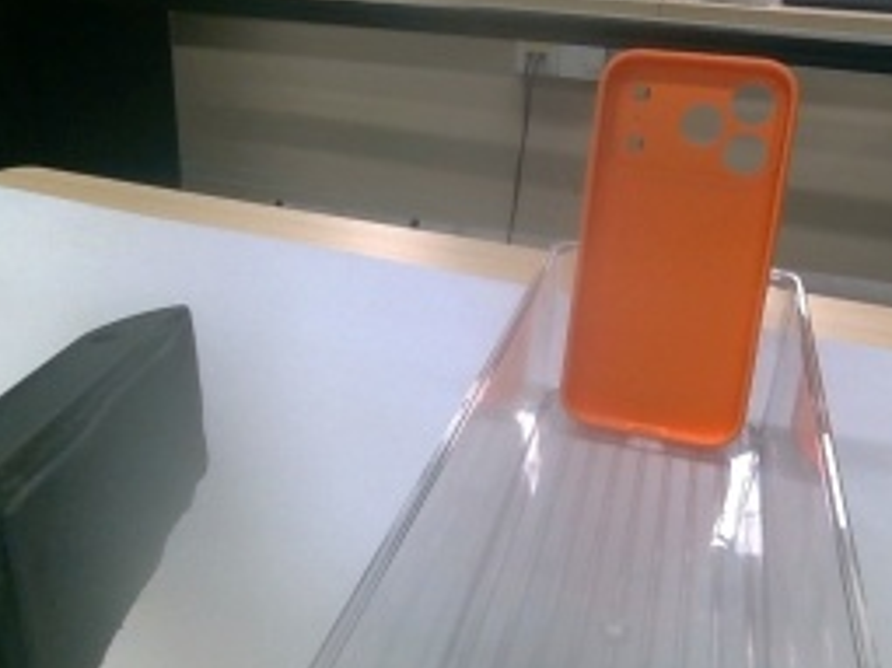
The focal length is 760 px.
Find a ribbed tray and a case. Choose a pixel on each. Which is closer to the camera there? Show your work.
Ribbed tray: at (624, 582), depth ~ 24.9 cm
Case: at (676, 274), depth ~ 30.6 cm
Compare the depths: 24.9 < 30.6
Closer: ribbed tray
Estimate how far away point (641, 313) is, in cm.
31.1
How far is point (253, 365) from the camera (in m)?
0.359
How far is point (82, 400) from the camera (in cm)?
7.0
